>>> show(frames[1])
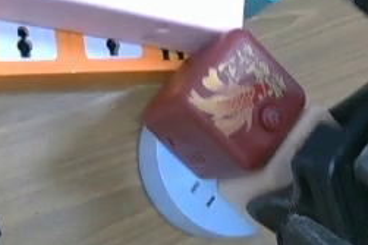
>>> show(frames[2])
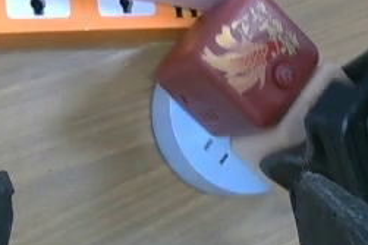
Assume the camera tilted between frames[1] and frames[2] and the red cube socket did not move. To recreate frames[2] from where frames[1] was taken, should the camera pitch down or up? Down.
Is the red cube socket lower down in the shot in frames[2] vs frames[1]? No.
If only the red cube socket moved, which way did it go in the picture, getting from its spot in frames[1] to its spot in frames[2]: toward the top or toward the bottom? Toward the top.
